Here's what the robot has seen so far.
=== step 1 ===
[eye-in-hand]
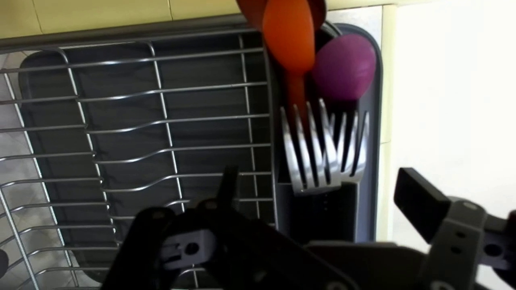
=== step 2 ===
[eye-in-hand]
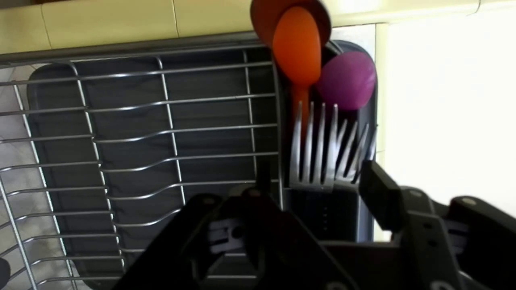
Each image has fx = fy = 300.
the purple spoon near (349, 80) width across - 3.2cm
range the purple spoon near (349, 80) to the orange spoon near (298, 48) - 3.4cm
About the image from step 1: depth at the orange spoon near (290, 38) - 14.8cm
